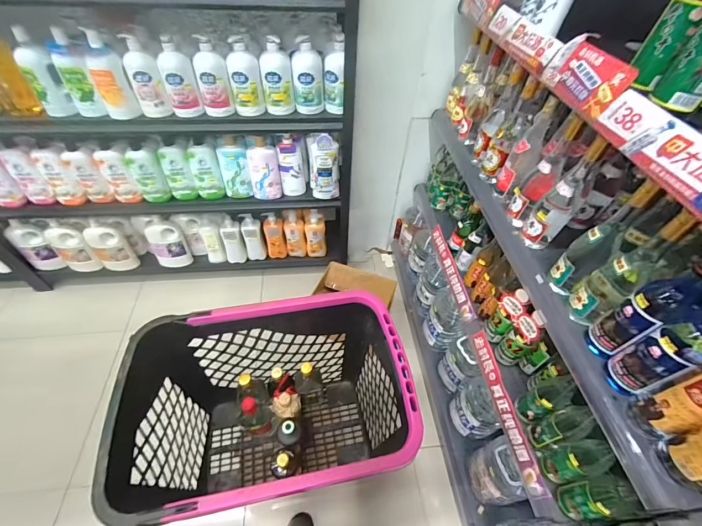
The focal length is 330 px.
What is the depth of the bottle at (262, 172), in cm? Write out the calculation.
Endpoints: (258, 135), (268, 200)
Actual size ≈ 25.4 cm
Size in pixels = √((268 - 258)² + (200 - 135)²) = 66 px
Depth = focal length × actual size / size in pixels = 330 × 25.4 / 66 = 127.0 cm
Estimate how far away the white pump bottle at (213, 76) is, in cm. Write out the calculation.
Endpoints: (201, 35), (222, 117)
Actual size ≈ 26.4 cm
Size in pixels = √((222 - 201)² + (117 - 35)²) = 85 px
Depth = focal length × actual size / size in pixels = 330 × 26.4 / 85 = 102.5 cm
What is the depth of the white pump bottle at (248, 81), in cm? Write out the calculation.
Endpoints: (236, 35), (252, 117)
Actual size ≈ 26.3 cm
Size in pixels = √((252 - 236)² + (117 - 35)²) = 84 px
Depth = focal length × actual size / size in pixels = 330 × 26.3 / 84 = 103.3 cm
